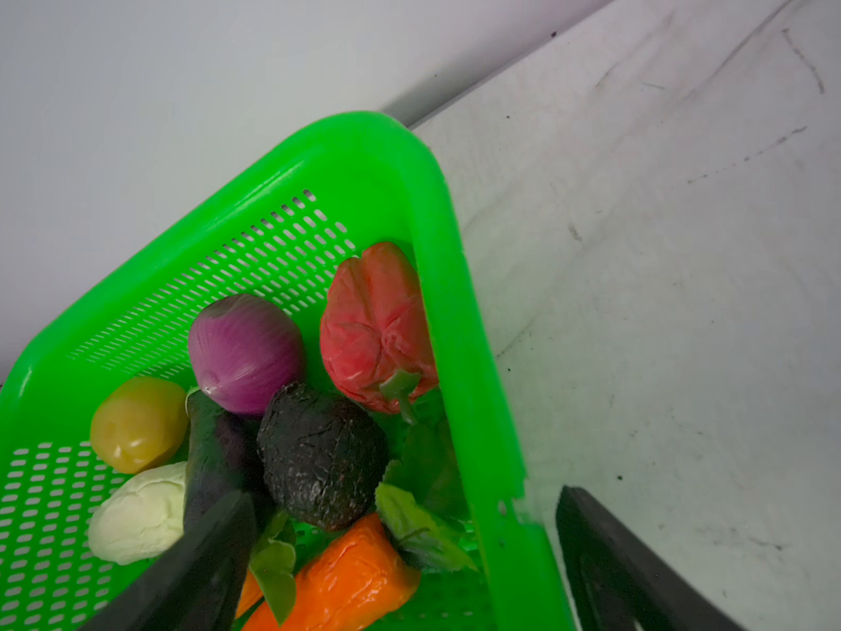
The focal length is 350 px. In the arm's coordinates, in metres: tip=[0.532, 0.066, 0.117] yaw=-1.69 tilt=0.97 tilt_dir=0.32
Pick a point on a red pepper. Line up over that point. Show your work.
Red pepper: at (373, 327)
Where the gripper would land: (501, 484)
Offset right in the image: about -0.036 m
Offset up in the image: about 0.064 m
Image right, in the arm's axes = (cos(yaw), sin(yaw)) = (cos(-1.69), sin(-1.69)) = (-0.119, -0.993)
Image up, in the arm's axes = (-sin(yaw), cos(yaw)) = (0.993, -0.119)
Move = offset right * image right + offset up * image up = -0.036 * (-0.119, -0.993) + 0.064 * (0.993, -0.119) = (0.068, 0.028) m
New position = tip + move = (0.532, 0.066) + (0.068, 0.028) = (0.600, 0.094) m
Length of the move = sqrt(0.068^2 + 0.028^2) = 0.074 m
Lined up before the move (within 0.02 m)? 0.074 >= 0.02, so no
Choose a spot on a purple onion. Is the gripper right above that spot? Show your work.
Purple onion: at (247, 351)
Where the gripper would land: (501, 484)
Offset right in the image: about -0.117 m
Offset up in the image: about 0.063 m
Image right, in the arm's axes = (cos(yaw), sin(yaw)) = (cos(-1.69), sin(-1.69)) = (-0.119, -0.993)
Image up, in the arm's axes = (-sin(yaw), cos(yaw)) = (0.993, -0.119)
Move = offset right * image right + offset up * image up = -0.117 * (-0.119, -0.993) + 0.063 * (0.993, -0.119) = (0.076, 0.109) m
New position = tip + move = (0.532, 0.066) + (0.076, 0.109) = (0.608, 0.175) m
Length of the move = sqrt(0.076^2 + 0.109^2) = 0.133 m
Lined up (within 0.02 m)? 0.133 >= 0.02, so no
